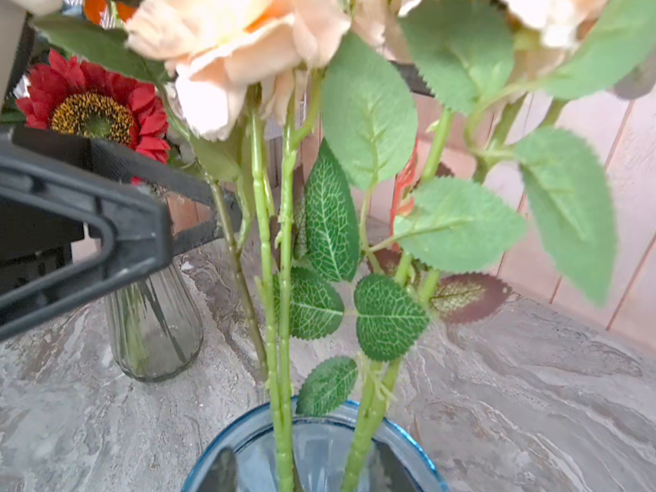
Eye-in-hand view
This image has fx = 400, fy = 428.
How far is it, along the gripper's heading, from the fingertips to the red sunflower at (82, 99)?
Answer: about 8.8 inches
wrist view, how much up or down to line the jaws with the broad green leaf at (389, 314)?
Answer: 0.1 inches up
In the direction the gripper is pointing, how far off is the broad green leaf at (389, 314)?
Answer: about 2.1 inches
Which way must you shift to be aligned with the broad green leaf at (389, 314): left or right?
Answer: right
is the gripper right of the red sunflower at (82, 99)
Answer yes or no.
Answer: yes
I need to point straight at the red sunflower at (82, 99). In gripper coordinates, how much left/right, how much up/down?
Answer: 5.8 inches left; 1.8 inches up
